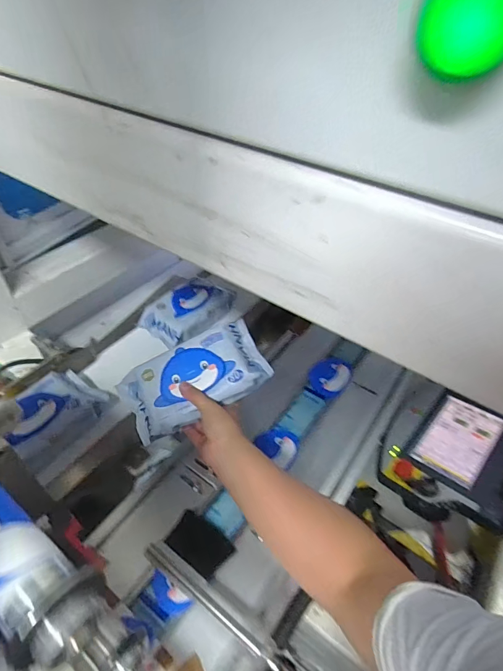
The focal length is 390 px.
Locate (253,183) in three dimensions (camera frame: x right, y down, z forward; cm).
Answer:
(0.1, -7.1, 18.3)

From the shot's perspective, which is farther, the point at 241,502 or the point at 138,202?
the point at 241,502

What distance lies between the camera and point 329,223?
0.558ft

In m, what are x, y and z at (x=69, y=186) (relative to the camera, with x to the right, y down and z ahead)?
(-0.131, -0.107, 0.281)

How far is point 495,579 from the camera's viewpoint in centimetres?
53.1

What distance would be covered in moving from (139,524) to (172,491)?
0.195 ft

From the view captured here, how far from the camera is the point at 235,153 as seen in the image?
0.18 meters

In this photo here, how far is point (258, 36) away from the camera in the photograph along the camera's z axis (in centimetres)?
14.7

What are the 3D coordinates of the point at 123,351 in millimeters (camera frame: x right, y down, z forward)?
(-263, 32, 798)

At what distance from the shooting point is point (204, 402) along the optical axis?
0.52 m

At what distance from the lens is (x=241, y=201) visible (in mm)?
193

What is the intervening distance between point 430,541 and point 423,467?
10.4 centimetres

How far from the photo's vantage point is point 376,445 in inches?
25.28

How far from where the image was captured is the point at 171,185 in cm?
21.6

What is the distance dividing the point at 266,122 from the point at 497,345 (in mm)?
131

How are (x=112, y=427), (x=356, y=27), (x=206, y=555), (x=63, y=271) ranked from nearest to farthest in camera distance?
(x=356, y=27) → (x=206, y=555) → (x=112, y=427) → (x=63, y=271)

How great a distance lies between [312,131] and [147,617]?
0.53 meters

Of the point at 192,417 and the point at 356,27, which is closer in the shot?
the point at 356,27

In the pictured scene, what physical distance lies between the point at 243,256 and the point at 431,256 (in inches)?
3.86

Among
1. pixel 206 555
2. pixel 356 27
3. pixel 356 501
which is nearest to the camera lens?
pixel 356 27

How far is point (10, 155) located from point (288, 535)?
438 mm

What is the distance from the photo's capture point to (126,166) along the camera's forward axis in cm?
23.1

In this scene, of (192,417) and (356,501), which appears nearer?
(192,417)
